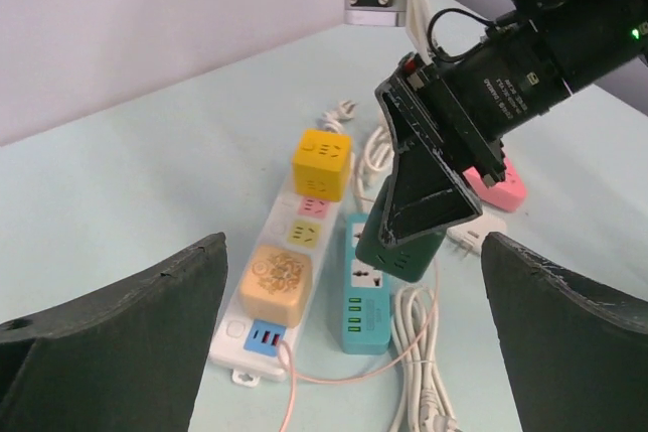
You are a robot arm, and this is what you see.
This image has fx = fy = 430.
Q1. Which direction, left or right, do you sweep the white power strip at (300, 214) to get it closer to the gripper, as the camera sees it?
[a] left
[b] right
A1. b

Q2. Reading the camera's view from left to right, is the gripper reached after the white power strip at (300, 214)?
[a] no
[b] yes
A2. b

